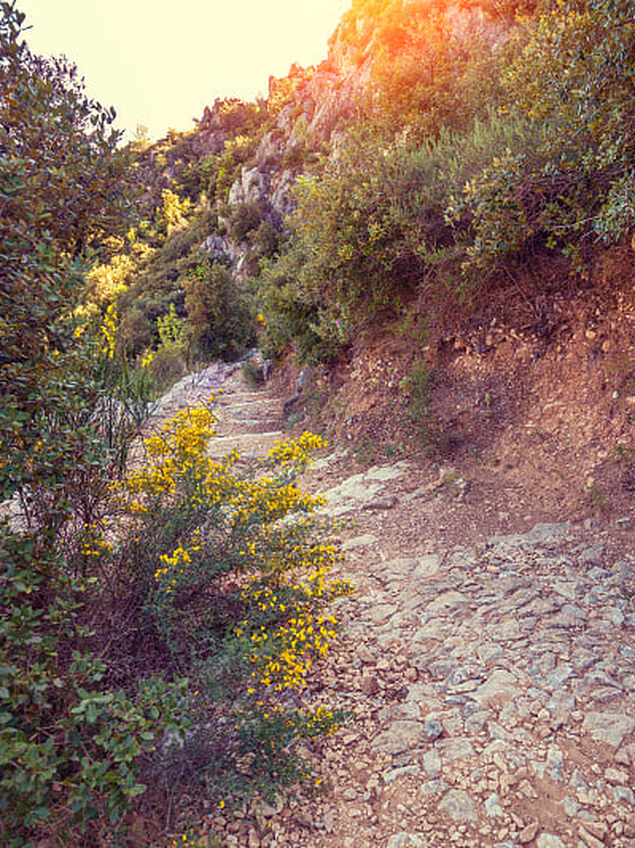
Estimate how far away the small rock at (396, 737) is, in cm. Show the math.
Edge pixels: (373, 740), (420, 739)
True span ≈ 26.9 cm
Apparent span = √((420 - 373)² + (740 - 739)²) = 47 px
Focal length ≈ 530 px
Distance = focal length · true span / apparent span = 530 · 26.9 / 47 = 303.3 cm
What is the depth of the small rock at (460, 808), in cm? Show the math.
Edge pixels: (437, 806), (477, 806)
True span ≈ 19.3 cm
Apparent span = 477 - 437 = 40 px
Distance = focal length · true span / apparent span = 530 · 19.3 / 40 = 255.7 cm
